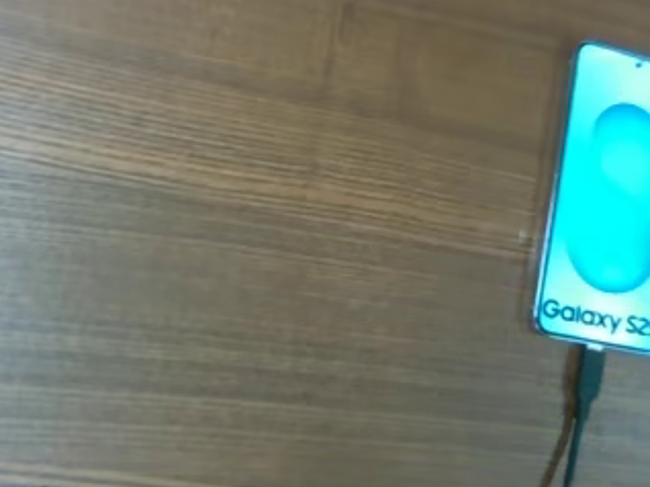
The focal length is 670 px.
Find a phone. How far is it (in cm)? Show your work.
Location: (610, 254)
Endpoints: (596, 344), (639, 57)
Size in pixels = √((639 - 596)² + (344 - 57)²) = 290 px
Physical size ≈ 14.5 cm
Distance from the camera = focal length × physical size / size in pixels = 670 × 14.5 / 290 = 33.5 cm
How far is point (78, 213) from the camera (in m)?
0.273
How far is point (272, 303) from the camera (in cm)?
29.0
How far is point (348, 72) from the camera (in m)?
0.303
